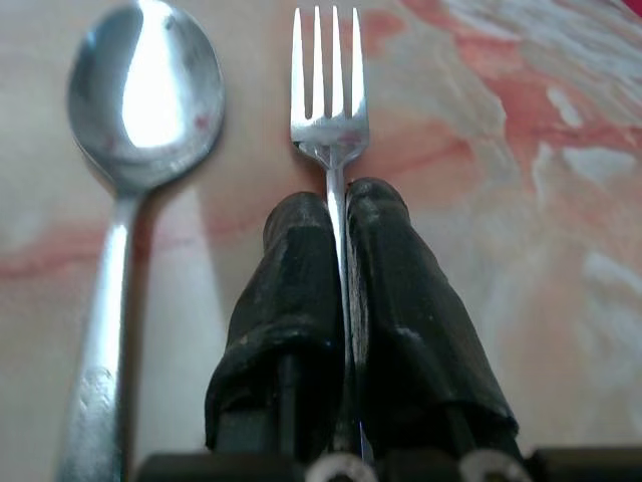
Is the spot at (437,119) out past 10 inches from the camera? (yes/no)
No.
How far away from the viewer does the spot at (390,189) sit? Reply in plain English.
The camera sees the spot at (390,189) at a depth of 4.1 inches.
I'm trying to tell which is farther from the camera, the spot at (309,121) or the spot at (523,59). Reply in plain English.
Out of the spot at (309,121) and the spot at (523,59), the one further from the camera is the spot at (523,59).
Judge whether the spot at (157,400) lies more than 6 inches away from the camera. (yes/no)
No.
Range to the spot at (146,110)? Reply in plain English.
Looking through the camera, the spot at (146,110) is about 4.2 inches away.
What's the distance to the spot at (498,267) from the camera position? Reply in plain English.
The camera depth at the spot at (498,267) is 4.8 inches.
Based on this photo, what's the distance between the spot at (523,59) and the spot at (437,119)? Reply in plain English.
distance from the spot at (523,59) to the spot at (437,119) is roughly 3.2 inches
